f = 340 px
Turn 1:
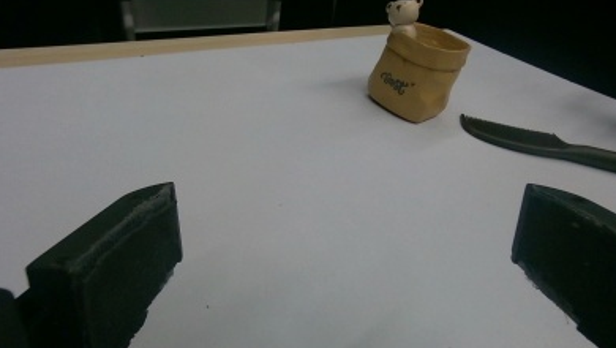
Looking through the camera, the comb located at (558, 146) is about 347 millimeters away.
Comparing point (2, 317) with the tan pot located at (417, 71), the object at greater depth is the tan pot located at (417, 71).
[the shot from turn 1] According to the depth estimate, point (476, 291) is 202 millimeters from the camera.
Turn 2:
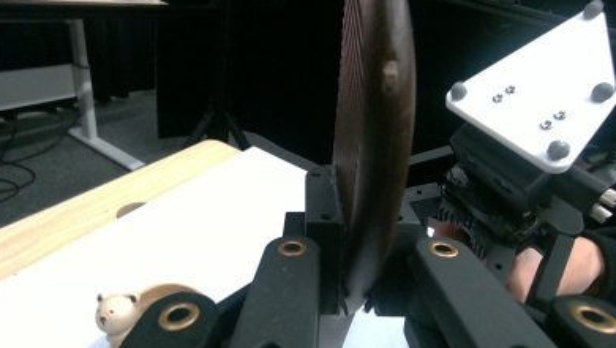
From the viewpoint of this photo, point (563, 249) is 148 millimeters away.
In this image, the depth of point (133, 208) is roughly 477 millimeters.
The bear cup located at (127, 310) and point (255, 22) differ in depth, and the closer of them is the bear cup located at (127, 310).
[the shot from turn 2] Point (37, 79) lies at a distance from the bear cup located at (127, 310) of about 1645 millimeters.
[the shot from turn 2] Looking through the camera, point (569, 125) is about 131 millimeters away.
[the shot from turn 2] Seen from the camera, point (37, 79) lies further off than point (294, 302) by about 1383 millimeters.
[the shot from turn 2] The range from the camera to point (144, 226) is 431 millimeters.
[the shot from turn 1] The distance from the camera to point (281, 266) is 194 millimeters.
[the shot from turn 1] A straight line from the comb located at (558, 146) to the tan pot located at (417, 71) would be 173 millimeters long.
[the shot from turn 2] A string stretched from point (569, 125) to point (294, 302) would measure 134 millimeters.
